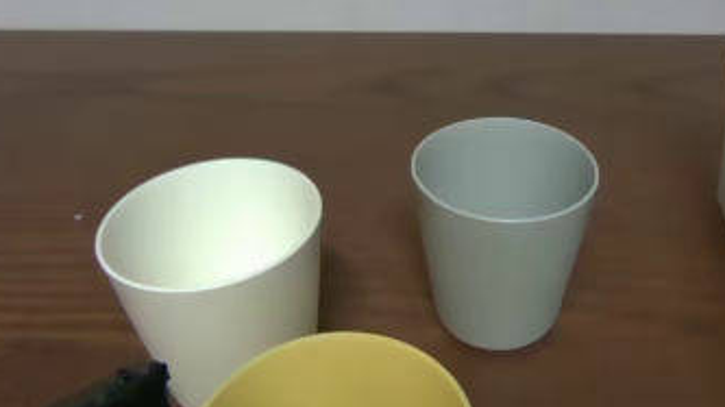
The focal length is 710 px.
- What's the z-distance of the point at (35, 88) from the camera?
- Roughly 55.0 centimetres from the viewpoint.
- Which one is more in the foreground, the point at (660, 192) or the point at (1, 109)?
- That would be the point at (660, 192).
- Please determine whether the point at (410, 40) is closer to the camera than the point at (395, 103). True or false?
- false
- depth from camera for the point at (425, 42)
- Close to 57.9 centimetres.
- Depth of the point at (530, 277) from the viewer?
- It's 28.0 centimetres away.
